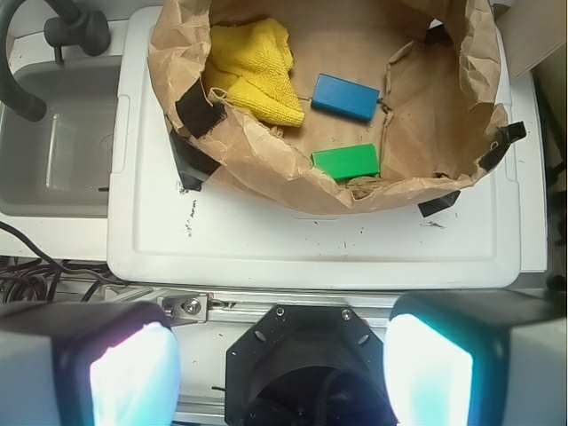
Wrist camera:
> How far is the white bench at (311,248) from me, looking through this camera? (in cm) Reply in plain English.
Roughly 28.2 cm from the viewpoint.
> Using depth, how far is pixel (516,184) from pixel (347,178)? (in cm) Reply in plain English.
roughly 18.1 cm
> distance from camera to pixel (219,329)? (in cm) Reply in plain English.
Looks like 30.2 cm.
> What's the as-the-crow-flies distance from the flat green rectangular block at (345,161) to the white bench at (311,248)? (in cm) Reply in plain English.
About 8.8 cm, straight-line.
